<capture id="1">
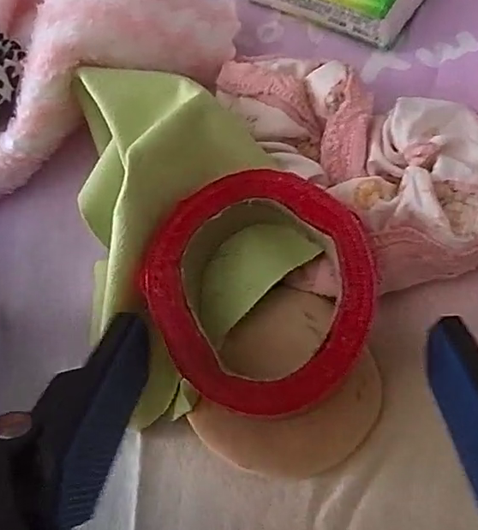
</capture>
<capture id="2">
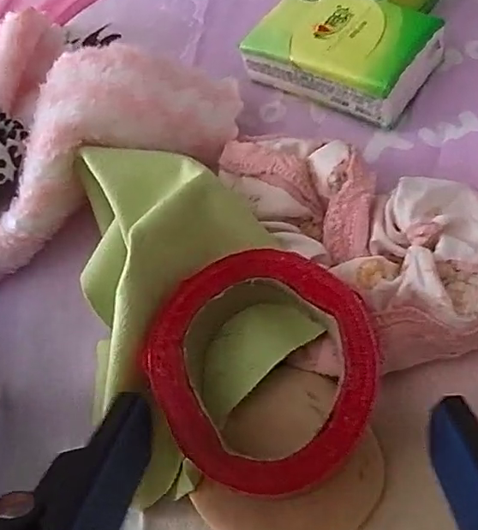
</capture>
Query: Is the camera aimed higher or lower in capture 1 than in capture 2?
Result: lower
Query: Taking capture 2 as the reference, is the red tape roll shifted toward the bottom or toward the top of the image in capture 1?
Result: toward the top
